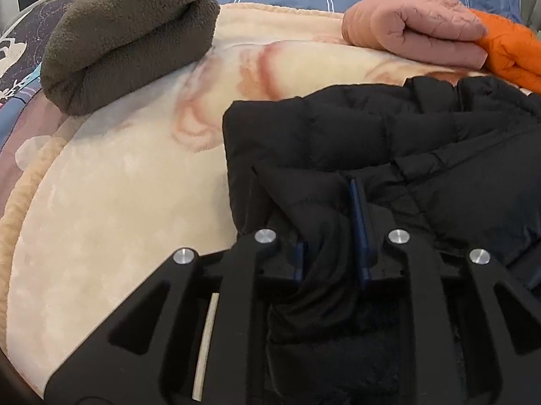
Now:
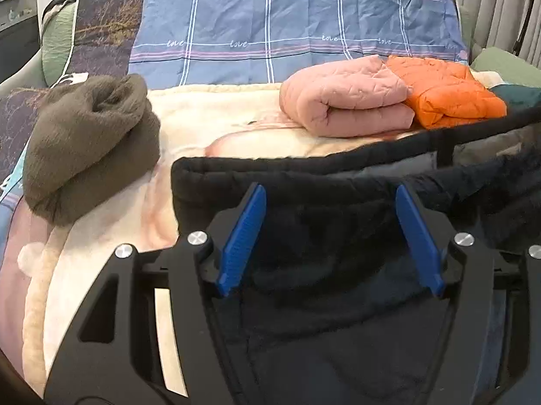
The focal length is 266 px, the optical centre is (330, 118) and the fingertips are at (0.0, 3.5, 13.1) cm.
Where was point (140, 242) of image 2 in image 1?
[169, 126]
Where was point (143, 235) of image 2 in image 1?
[176, 119]
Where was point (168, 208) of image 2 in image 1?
[212, 95]
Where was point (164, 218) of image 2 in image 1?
[206, 103]
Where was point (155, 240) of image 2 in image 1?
[190, 124]
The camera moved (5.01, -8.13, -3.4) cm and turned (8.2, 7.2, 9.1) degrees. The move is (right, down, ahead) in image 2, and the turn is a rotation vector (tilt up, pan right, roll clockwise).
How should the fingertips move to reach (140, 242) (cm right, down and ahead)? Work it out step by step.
Same point in image 1: (169, 126)
Lens distortion: too large to triangulate
Depth ≈ 22.4 cm
Right of the camera ≈ -22.1 cm
Down from the camera ≈ 14.4 cm
From the fingertips = (right, down, depth) - fingertips = (-22.1, 14.4, 22.4) - (0.0, 3.5, 13.1) = (-22.1, 10.9, 9.3) cm
If I closed now, would that point be between the fingertips? no
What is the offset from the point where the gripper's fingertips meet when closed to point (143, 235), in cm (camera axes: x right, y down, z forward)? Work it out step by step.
Same point in image 1: (176, 119)
Lens distortion: too large to triangulate
Depth ≈ 23.3 cm
Right of the camera ≈ -22.0 cm
Down from the camera ≈ 13.8 cm
From the fingertips = (right, down, depth) - fingertips = (-22.0, 13.8, 23.3) - (0.0, 3.5, 13.1) = (-22.0, 10.3, 10.2) cm
If I closed now, would that point be between the fingertips? no
